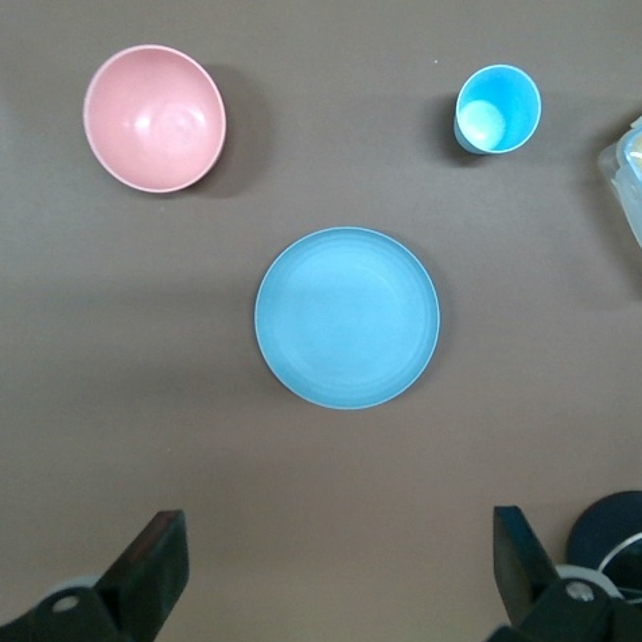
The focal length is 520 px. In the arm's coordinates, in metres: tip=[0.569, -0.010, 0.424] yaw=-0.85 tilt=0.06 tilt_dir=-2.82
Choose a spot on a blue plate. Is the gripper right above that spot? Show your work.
Blue plate: pixel (347, 303)
Spot straight below the gripper: (370, 315)
Gap right in the picture ≈ -0.026 m
Gap up in the picture ≈ 0.013 m
Picture right, in the arm's axes = (cos(yaw), sin(yaw)) = (cos(-0.85), sin(-0.85)) = (0.660, -0.751)
Picture up, in the arm's axes = (-sin(yaw), cos(yaw)) = (0.751, 0.660)
Move = gap right × picture right + gap up × picture up = -0.026 × (0.660, -0.751) + 0.013 × (0.751, 0.660) = (-0.007, 0.028) m
Target = tip + move = (0.569, -0.010) + (-0.007, 0.028) = (0.562, 0.018) m
Length of the move = √((-0.007)² + 0.028²) = 0.029 m
Lined up (within 0.02 m)? 0.029 ≥ 0.02, so no
